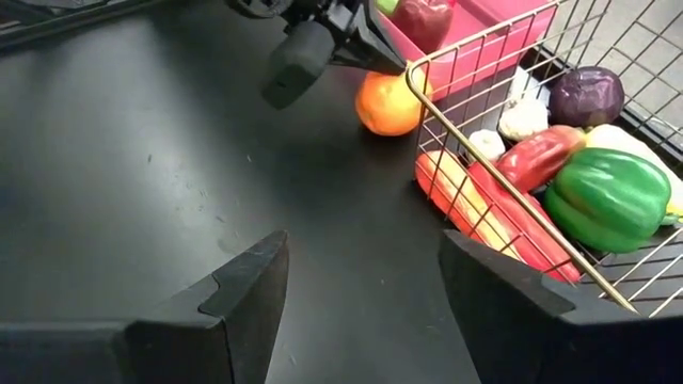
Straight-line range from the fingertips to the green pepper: 9.9 inches.
